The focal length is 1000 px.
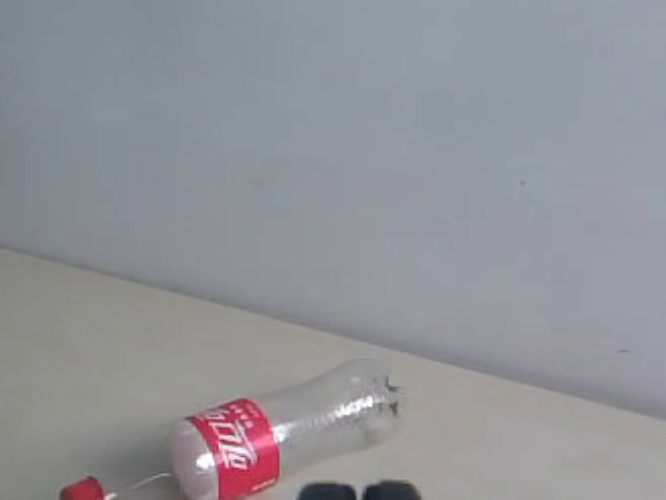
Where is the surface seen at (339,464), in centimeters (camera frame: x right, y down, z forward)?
(0.4, 14.8, 68.5)

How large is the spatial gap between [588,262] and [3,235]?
1.912 feet

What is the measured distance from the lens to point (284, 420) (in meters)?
0.654

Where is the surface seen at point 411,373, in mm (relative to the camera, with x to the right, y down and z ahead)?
(64, 100, 801)

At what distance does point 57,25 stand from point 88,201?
6.37 inches

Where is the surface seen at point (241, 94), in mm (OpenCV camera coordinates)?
(-74, -127, 820)

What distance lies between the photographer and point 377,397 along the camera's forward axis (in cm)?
69.8

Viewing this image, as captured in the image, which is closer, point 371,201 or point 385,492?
point 385,492

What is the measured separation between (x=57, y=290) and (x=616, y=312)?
49.7cm

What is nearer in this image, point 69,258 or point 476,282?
point 476,282

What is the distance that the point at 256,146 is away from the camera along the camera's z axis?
2.737 ft

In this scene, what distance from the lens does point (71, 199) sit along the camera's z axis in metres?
0.948

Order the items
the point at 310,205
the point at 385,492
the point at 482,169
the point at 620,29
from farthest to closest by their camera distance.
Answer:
the point at 310,205, the point at 482,169, the point at 620,29, the point at 385,492

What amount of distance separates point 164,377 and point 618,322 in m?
0.354

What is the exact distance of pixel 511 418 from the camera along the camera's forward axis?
0.746 m

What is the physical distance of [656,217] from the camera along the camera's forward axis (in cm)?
70.9

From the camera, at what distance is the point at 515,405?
761mm

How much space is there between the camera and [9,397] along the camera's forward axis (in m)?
0.753

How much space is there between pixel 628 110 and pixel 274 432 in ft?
1.069

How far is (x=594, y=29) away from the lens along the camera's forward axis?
2.223 feet

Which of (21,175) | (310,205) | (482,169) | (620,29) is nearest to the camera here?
(620,29)

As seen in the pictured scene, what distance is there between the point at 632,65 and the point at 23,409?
0.498 meters

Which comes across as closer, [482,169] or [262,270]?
[482,169]
